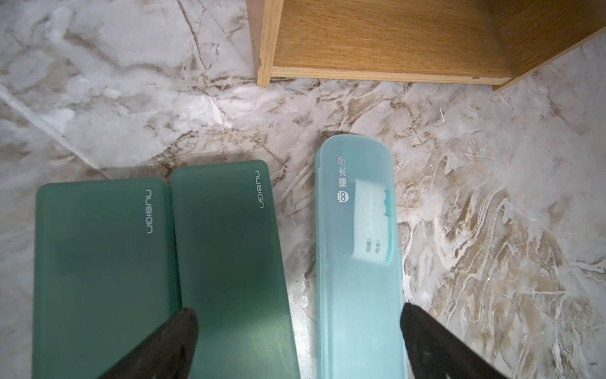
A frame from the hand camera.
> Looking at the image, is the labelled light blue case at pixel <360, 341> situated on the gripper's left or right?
Right
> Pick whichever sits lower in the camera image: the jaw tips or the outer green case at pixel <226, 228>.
The jaw tips
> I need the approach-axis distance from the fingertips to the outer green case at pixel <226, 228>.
2.4 inches
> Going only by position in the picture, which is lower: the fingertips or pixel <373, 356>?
Pixel <373, 356>
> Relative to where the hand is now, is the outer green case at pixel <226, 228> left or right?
Left
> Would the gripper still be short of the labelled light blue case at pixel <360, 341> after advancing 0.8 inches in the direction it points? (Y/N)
Y
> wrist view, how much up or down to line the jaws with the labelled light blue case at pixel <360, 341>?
Down 3.3 inches
